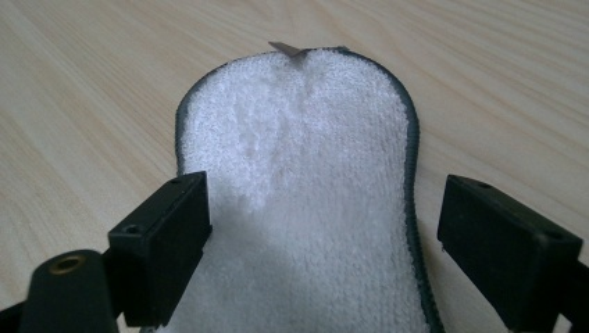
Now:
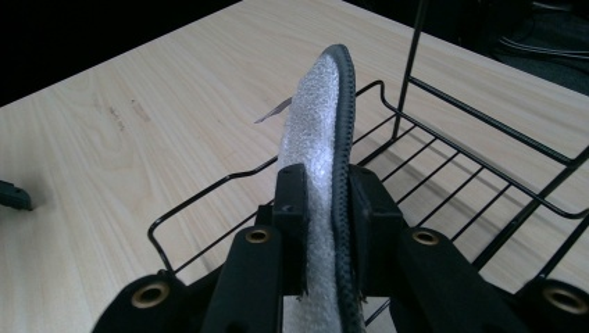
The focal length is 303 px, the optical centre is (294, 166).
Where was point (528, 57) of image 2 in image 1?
out of view
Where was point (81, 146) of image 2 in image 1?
out of view
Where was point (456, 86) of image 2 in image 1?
out of view
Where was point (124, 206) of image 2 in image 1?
out of view
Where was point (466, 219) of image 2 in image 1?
out of view
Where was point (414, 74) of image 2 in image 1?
out of view
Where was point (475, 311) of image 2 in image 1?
on the gripper
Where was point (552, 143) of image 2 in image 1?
out of view
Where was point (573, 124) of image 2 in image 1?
out of view
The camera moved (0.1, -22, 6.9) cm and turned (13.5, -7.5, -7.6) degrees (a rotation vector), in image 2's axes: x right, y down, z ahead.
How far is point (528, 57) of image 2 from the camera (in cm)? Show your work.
Match in image 1: out of view, so can't triangulate
Depth ≈ 144.1 cm
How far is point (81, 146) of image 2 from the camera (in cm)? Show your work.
Match in image 1: out of view, so can't triangulate
Depth ≈ 30.4 cm
